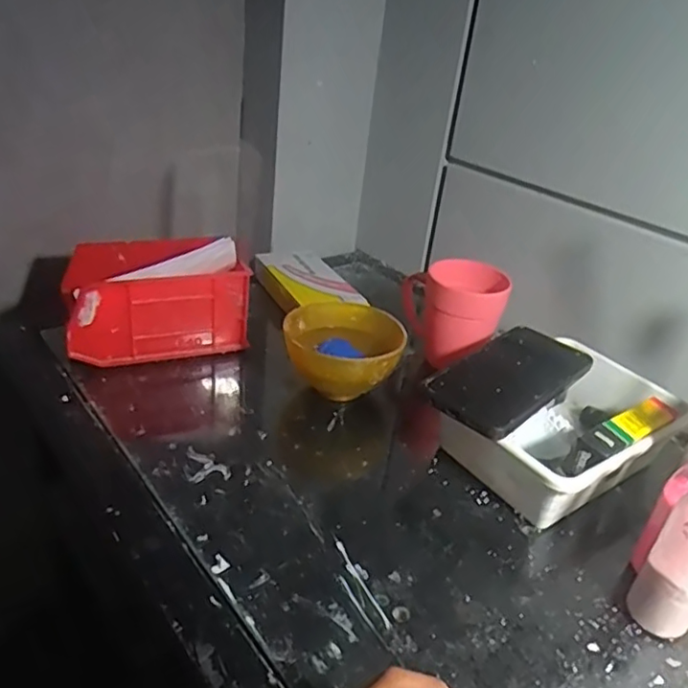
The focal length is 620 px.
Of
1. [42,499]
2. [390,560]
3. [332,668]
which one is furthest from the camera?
[42,499]

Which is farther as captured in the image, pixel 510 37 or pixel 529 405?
pixel 510 37

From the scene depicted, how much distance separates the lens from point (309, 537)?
42.6 centimetres

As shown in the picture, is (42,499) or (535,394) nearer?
(535,394)

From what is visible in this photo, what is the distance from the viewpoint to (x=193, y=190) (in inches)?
30.01

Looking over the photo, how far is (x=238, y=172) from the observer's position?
76.2 centimetres

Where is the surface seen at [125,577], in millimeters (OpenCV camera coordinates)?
(-252, 269, 711)

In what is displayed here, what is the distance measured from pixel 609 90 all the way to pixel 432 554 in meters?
0.63

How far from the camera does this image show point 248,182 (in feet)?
2.54

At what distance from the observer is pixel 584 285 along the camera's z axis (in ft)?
2.19

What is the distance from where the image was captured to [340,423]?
541 millimetres

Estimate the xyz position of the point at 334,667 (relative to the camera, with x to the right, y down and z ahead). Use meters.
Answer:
(-0.005, 0.183, 0.350)

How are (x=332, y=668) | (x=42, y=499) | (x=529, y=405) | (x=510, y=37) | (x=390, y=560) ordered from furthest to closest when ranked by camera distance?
(x=510, y=37)
(x=42, y=499)
(x=529, y=405)
(x=390, y=560)
(x=332, y=668)

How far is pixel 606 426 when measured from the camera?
0.46 meters

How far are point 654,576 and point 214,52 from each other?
63.9 cm

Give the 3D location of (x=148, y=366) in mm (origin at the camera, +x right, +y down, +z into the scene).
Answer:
(-183, 21, 575)

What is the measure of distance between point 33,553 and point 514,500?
52.1 cm

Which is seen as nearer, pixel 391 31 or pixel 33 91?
pixel 33 91

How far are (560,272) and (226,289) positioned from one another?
0.38 metres

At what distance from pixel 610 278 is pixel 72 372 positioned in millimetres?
538

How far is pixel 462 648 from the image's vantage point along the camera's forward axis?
0.37 metres

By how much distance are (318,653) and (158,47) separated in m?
0.54

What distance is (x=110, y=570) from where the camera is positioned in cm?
70.3
